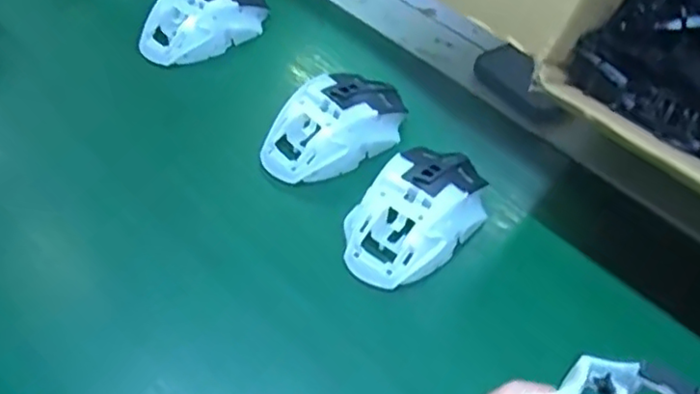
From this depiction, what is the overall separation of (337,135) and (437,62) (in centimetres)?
14.8

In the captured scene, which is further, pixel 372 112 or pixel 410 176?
pixel 372 112

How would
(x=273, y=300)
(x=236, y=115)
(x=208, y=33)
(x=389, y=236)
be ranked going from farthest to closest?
(x=273, y=300) > (x=236, y=115) > (x=208, y=33) > (x=389, y=236)

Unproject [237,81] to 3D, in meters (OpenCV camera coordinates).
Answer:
(-0.148, -0.151, 0.844)

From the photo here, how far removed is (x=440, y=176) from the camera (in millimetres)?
408

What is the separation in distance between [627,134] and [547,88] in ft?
0.158

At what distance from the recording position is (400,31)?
0.555m

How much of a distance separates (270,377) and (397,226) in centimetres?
84.8

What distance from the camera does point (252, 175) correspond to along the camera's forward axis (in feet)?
3.098

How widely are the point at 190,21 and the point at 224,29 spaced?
0.027 metres

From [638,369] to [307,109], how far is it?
0.969 ft

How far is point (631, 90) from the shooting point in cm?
34.4

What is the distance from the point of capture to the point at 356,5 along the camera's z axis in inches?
22.96

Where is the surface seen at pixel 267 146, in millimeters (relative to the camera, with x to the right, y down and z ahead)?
(-57, -35, 445)

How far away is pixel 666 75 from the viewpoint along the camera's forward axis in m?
0.335

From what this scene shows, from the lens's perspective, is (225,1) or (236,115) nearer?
(225,1)

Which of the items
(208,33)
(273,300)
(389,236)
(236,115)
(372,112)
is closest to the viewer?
(389,236)

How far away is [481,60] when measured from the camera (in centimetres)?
52.1

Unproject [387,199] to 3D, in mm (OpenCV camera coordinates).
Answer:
(23, 1, 397)

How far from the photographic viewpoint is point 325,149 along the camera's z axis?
0.436m

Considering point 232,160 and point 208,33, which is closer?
point 208,33

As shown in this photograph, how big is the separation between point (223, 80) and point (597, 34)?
0.552m

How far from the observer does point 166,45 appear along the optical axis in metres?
0.522
